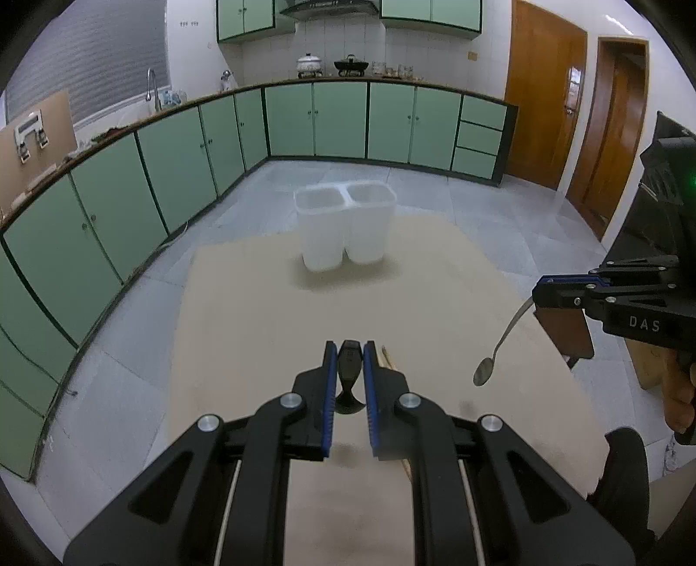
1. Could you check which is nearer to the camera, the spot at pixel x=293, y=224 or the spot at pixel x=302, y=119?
spot at pixel x=293, y=224
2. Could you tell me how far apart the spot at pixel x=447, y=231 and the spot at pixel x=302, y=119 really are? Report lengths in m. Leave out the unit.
2.0
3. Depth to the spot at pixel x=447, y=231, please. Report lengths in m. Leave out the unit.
0.6
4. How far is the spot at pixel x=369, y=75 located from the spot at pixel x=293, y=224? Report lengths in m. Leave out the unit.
1.6
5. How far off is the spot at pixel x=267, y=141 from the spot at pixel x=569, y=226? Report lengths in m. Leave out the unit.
2.8
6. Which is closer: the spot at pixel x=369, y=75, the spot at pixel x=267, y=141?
spot at pixel x=369, y=75
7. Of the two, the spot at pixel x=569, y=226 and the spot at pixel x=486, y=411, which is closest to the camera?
spot at pixel x=486, y=411
